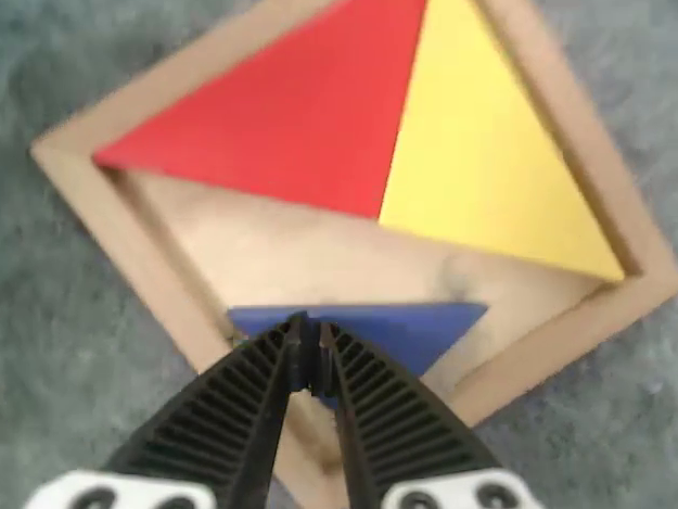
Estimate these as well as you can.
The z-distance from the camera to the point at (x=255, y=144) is 12 centimeters.
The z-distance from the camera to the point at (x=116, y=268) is 13 centimeters.
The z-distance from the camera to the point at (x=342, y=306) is 14 centimeters.
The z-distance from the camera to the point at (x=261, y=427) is 9 centimeters.
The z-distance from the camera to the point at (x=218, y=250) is 14 centimeters.
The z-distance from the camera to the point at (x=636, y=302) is 14 centimeters.
